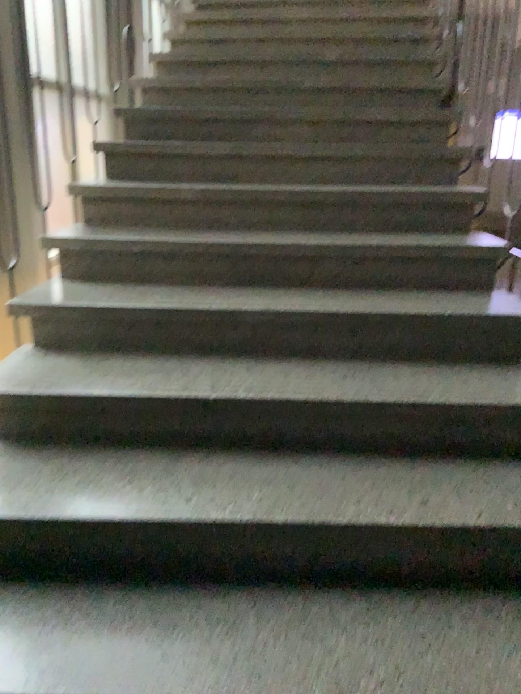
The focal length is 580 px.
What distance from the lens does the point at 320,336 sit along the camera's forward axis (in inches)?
69.6

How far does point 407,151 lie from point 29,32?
5.25 ft

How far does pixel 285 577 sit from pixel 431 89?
2595 millimetres

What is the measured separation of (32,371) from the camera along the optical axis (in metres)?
1.68

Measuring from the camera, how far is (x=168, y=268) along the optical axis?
2066mm

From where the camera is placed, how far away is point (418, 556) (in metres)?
1.31

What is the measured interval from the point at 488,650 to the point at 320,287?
121 centimetres

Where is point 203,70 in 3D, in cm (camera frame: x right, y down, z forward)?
(-32, -156, 337)

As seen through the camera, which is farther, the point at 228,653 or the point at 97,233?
the point at 97,233

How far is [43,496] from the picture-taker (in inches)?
53.4

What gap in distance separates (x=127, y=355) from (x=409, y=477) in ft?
2.94

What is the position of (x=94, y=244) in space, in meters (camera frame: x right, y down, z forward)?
(-0.60, -0.35, 2.12)

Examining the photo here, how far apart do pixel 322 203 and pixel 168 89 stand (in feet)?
4.60

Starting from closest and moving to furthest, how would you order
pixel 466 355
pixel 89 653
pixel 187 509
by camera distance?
pixel 89 653 → pixel 187 509 → pixel 466 355

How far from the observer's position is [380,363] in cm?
178

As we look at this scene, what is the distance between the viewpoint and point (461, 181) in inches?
94.1

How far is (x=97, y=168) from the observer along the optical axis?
260 cm

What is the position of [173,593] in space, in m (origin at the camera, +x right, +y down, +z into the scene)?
(-0.19, 0.56, 1.29)

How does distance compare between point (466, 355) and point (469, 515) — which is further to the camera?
point (466, 355)

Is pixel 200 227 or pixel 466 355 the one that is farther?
pixel 200 227

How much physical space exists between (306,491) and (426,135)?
6.48 ft

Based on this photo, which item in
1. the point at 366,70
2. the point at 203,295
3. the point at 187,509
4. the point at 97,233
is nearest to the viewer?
the point at 187,509

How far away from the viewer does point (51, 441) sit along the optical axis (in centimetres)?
158
